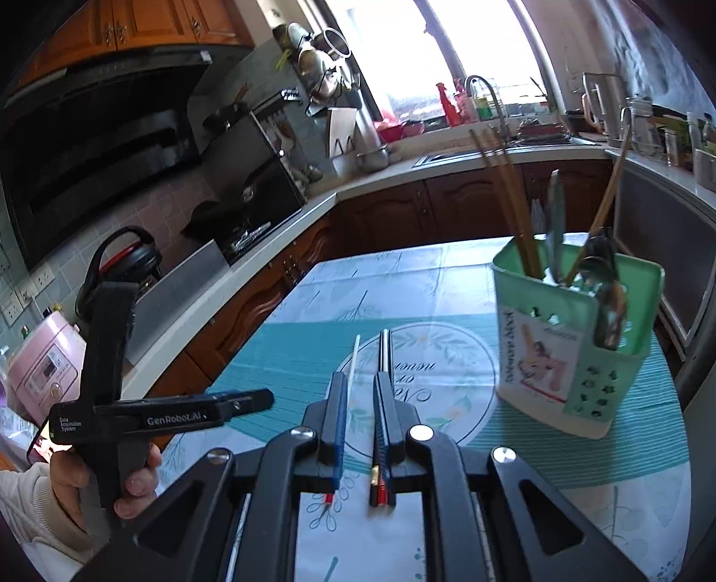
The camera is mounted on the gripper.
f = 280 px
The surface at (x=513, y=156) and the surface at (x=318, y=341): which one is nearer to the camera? the surface at (x=318, y=341)
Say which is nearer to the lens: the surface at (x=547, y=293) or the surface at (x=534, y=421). the surface at (x=547, y=293)
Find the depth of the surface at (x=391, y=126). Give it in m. 1.248 m
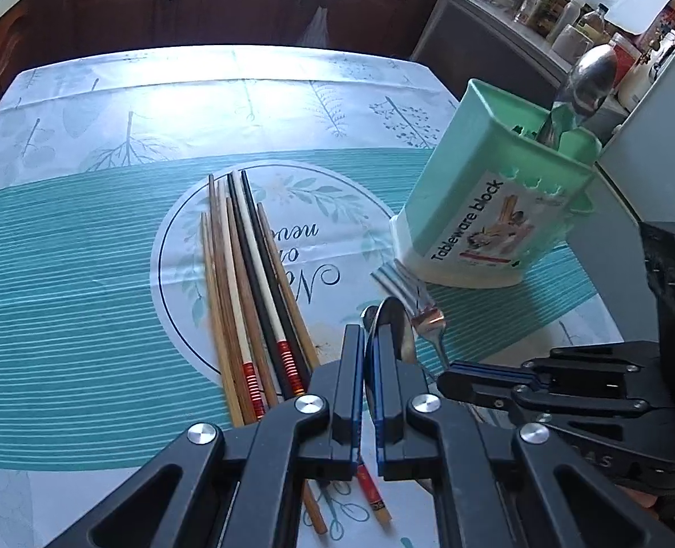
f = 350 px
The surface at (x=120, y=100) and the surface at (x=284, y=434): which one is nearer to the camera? the surface at (x=284, y=434)
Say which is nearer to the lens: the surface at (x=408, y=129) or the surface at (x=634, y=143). the surface at (x=408, y=129)
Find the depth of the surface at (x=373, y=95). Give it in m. 0.400 m
